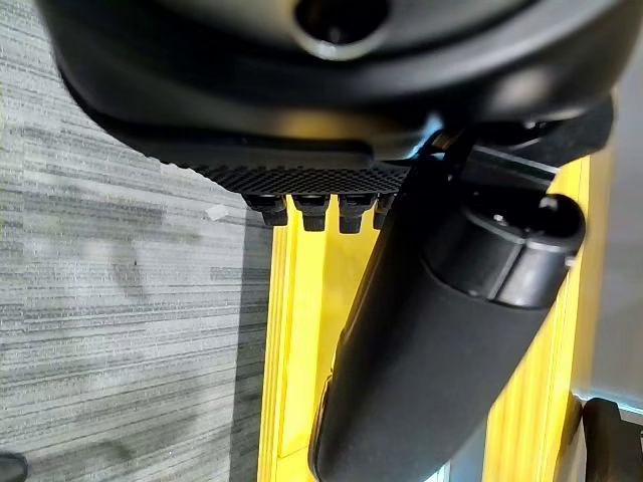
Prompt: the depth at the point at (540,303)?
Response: 5.8 centimetres.

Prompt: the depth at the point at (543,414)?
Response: 27.2 centimetres.

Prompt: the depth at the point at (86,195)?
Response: 48.1 centimetres.

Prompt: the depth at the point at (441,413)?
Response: 7.0 centimetres.

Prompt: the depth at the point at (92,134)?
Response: 48.3 centimetres.

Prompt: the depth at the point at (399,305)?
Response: 6.2 centimetres.

